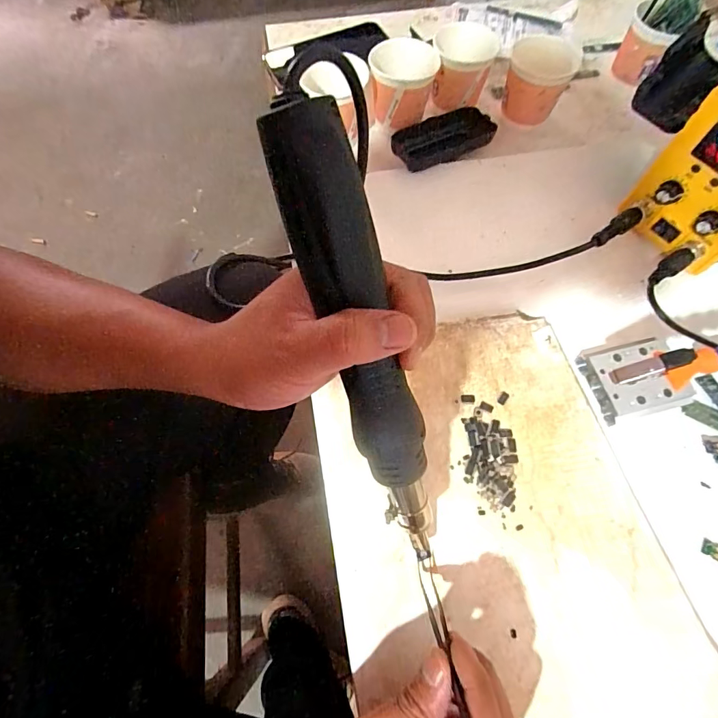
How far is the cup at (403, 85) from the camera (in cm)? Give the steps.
Opposite edges: (392, 38), (392, 133)
Real size ≈ 10.2 cm
Size in pixels = 133 - 38 = 95 px
Focal length ≈ 430 px
Depth = focal length × real size / size in pixels = 430 × 10.2 / 95 = 46.2 cm
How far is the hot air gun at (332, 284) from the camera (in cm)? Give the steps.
Opposite edges: (291, 100), (426, 556)
Real size ≈ 23.5 cm
Size in pixels = √((426 - 291)² + (556 - 100)²) = 476 px
Depth = focal length × real size / size in pixels = 430 × 23.5 / 476 = 21.2 cm
